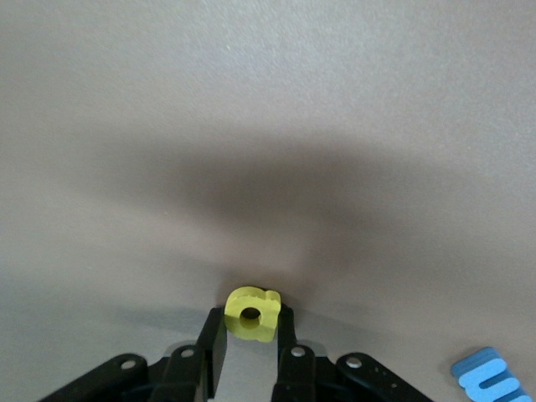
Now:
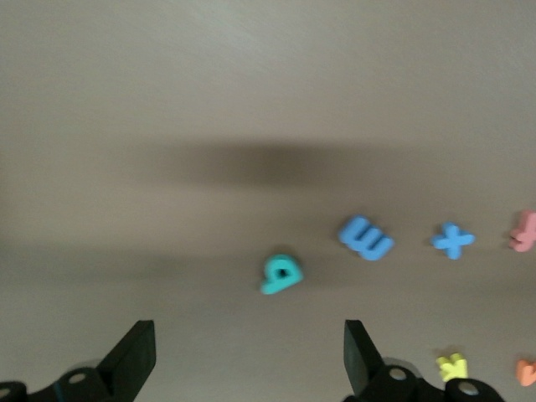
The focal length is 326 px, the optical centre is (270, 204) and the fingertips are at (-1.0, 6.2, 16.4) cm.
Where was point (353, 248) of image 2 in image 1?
[473, 397]
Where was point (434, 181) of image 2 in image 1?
out of view
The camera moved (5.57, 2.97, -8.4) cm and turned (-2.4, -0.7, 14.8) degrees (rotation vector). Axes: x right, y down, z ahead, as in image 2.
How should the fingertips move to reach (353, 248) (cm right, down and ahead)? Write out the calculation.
Same point in image 1: (473, 397)
Lens distortion: small
Without the rotation = (473, 397) rotated by (2.4, 0.7, -14.8) degrees = (515, 323)
Disparity in x = 515 - 353 = 162 px
Pixels from centre = 515 - 270 = 245 px
Depth = (focal length * move right - pixels from centre * move ahead) / disparity = (326 * 5.57 - 245 * (-8.4)) / 162 = (1815.82 - (-2058)) / 162 = 3873.82 / 162 = 23.9 cm
Right of the camera = (x - centre x) * depth / focal length = (353 - 270) * 23.9 / 326 = 6.1 cm
Down from the camera = (y - centre y) * depth / focal length = (248 - 204) * 23.9 / 326 = 3.2 cm
From the fingertips = (right, down, depth) - fingertips = (6.1, 3.2, 23.9) - (-1.0, 6.2, 16.4) = (7.1, -3.0, 7.5) cm
Between the fingers? no
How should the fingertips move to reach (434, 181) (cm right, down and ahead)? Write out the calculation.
Same point in image 1: out of view, so can't triangulate
Depth ~ 24.2 cm
Right of the camera = (x - centre x) * depth / focal length = (434 - 270) * 24.2 / 326 = 12.2 cm
Down from the camera = (y - centre y) * depth / focal length = (181 - 204) * 24.2 / 326 = -1.7 cm
From the fingertips = (right, down, depth) - fingertips = (12.2, -1.7, 24.2) - (-1.0, 6.2, 16.4) = (13.2, -7.9, 7.8) cm
Between the fingers? no
